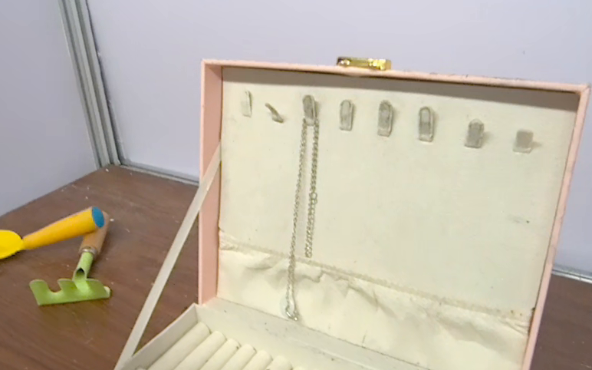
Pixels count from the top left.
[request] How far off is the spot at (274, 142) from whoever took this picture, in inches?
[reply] about 14.2 inches
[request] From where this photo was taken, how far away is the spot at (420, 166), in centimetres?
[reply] about 31.7 centimetres
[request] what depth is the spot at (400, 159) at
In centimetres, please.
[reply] about 32.1 centimetres
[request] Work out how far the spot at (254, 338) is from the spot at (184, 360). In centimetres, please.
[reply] about 5.3 centimetres
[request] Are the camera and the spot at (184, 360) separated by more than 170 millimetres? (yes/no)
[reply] yes
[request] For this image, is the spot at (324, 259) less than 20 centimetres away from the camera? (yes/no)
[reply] no
